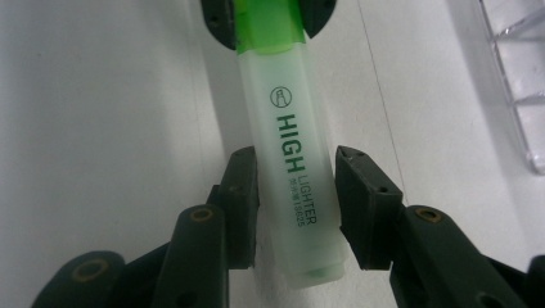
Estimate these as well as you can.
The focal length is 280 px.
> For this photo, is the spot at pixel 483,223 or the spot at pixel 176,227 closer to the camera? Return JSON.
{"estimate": "spot at pixel 176,227"}
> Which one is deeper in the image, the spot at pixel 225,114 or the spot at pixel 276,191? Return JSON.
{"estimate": "spot at pixel 225,114"}
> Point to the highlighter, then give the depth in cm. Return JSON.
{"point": [289, 159], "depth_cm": 8.5}
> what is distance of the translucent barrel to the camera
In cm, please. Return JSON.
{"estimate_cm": 8.4}
